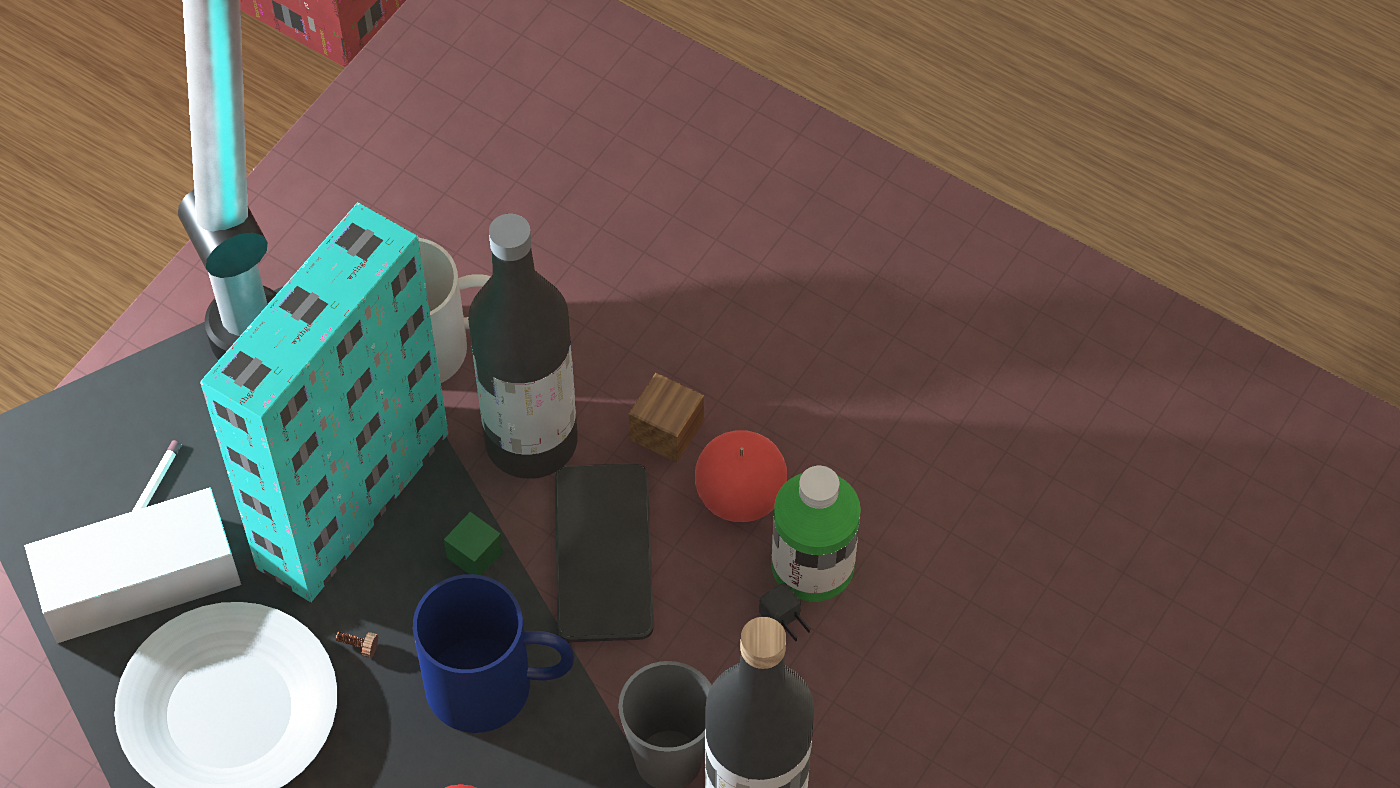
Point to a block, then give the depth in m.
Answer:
(666, 417), 2.197 m

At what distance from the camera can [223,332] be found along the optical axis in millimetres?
2248

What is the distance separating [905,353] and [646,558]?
0.950 ft

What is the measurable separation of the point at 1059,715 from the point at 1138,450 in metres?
0.248

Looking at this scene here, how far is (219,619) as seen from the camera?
2.136 m

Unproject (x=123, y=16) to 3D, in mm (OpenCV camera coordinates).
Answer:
(-741, -485, 3529)

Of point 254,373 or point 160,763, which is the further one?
point 160,763

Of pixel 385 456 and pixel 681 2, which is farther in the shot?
pixel 681 2

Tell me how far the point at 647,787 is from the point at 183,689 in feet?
1.206

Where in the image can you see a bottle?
(815, 534)

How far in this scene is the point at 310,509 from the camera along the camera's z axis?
2068 mm

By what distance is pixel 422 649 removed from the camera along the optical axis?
6.633 feet

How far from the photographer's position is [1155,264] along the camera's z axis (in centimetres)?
333.7

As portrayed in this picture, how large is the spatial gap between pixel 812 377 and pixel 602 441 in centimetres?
18.3

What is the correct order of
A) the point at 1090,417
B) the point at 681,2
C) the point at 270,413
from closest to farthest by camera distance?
the point at 270,413
the point at 1090,417
the point at 681,2

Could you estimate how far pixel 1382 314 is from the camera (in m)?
3.300

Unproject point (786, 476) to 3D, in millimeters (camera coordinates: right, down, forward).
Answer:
(69, 65, 2174)

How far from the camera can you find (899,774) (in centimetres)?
208.8

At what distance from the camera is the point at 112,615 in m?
2.137
